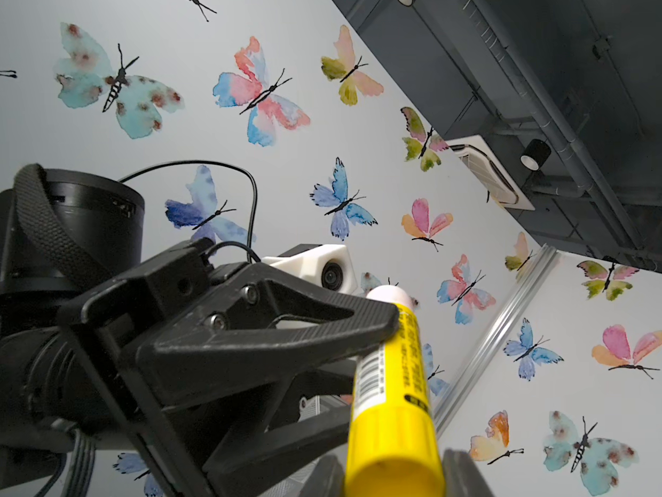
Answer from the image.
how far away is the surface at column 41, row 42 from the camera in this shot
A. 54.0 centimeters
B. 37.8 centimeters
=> A
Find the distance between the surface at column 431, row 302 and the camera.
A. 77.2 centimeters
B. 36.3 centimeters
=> A
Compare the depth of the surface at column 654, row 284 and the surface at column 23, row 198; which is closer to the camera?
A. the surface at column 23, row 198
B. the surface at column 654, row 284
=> A
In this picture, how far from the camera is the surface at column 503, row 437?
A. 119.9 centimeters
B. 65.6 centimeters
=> B
